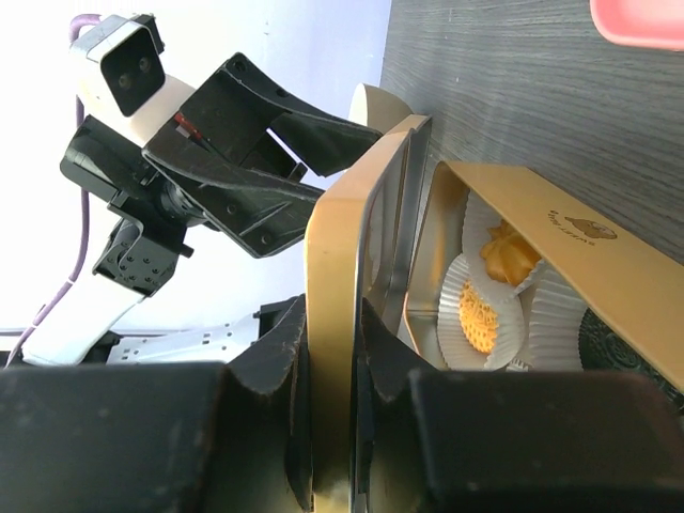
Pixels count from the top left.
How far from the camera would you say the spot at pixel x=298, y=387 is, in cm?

About 7.7 centimetres

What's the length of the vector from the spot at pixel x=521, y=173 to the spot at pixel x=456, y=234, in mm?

About 61 millimetres

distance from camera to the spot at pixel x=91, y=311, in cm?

About 42.2 centimetres

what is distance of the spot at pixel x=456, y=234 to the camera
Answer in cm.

About 27.1 centimetres

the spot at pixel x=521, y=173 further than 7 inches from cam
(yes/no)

Yes

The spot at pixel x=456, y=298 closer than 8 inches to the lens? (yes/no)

No

